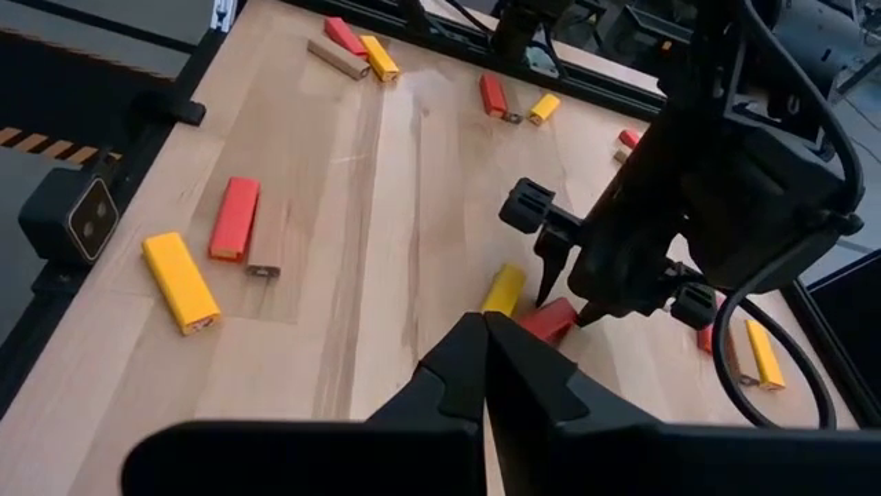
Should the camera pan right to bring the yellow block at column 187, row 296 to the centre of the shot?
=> no
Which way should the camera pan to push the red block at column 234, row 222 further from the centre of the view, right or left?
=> right
